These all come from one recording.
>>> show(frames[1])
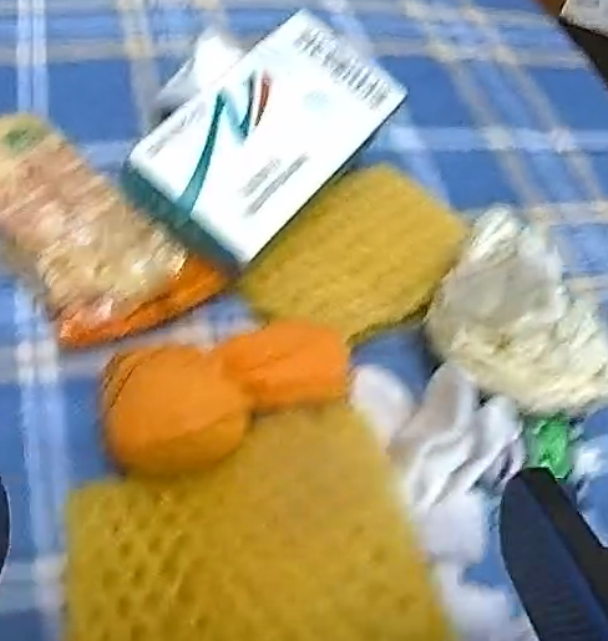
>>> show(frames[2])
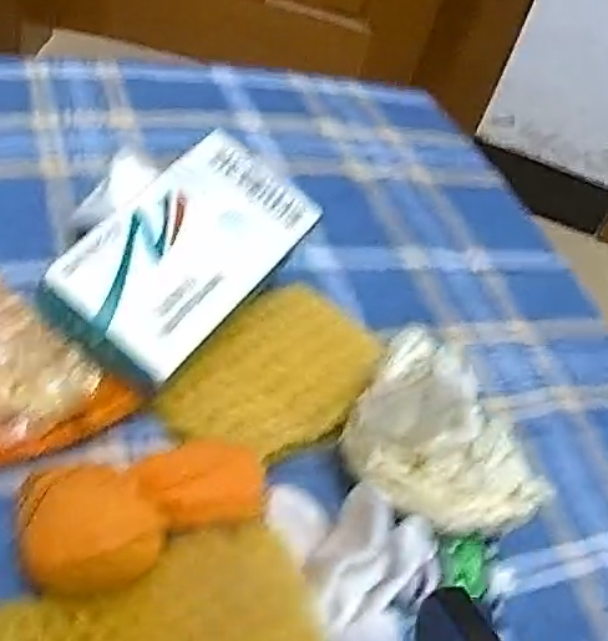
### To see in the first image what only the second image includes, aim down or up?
up

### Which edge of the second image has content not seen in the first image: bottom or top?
top

